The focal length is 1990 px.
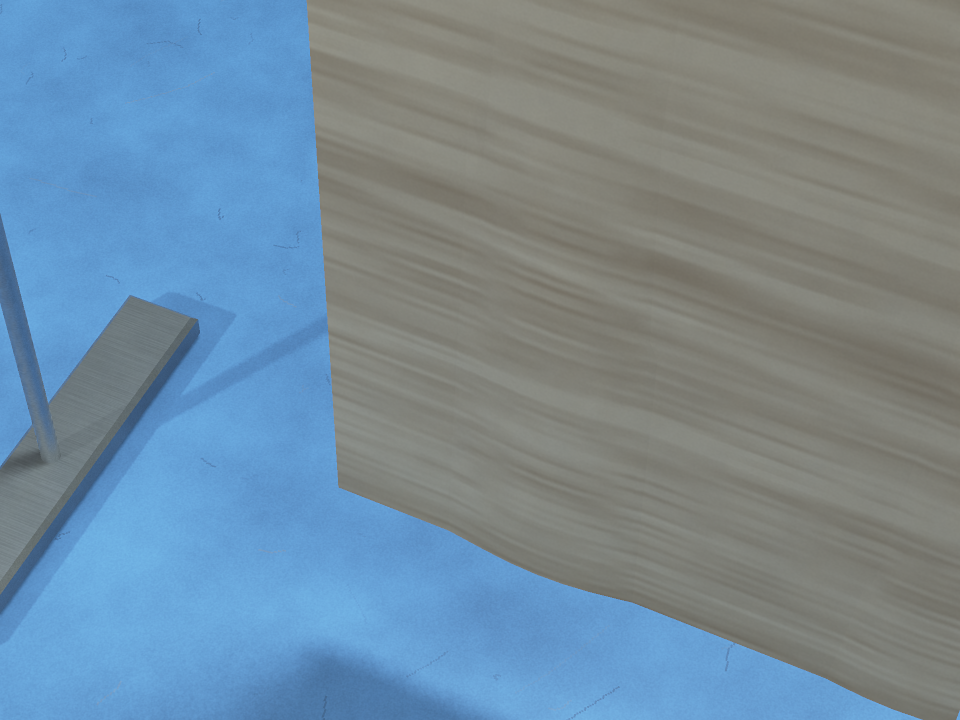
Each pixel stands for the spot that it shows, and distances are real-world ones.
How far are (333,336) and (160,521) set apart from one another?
0.170m

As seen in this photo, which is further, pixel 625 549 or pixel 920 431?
pixel 625 549

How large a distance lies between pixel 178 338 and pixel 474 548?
142mm

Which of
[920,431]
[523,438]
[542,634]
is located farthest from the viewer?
[542,634]

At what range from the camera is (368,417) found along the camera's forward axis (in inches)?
23.36

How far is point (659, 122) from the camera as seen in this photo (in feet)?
1.501

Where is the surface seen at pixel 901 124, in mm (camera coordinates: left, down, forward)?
(-91, -51, 429)

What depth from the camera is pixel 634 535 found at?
576 mm

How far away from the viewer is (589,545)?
0.587m

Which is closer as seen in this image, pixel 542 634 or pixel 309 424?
pixel 542 634

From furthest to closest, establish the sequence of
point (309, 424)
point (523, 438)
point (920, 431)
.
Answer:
point (309, 424) > point (523, 438) > point (920, 431)

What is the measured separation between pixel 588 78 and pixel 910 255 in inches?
3.30

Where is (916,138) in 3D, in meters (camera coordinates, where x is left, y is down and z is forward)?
(-0.094, -0.048, 0.430)

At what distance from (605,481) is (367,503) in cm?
17.5

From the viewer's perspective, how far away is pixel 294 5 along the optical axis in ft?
2.929

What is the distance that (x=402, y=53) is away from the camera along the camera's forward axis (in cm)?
47.9

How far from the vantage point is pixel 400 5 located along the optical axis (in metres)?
0.468

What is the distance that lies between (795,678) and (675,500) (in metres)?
0.145

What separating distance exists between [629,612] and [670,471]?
152 millimetres

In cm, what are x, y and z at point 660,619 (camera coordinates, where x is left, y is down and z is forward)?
(-6.2, 9.0, 68.8)

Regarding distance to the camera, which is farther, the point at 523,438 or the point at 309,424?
the point at 309,424

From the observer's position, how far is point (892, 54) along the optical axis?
417 millimetres

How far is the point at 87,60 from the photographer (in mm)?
868
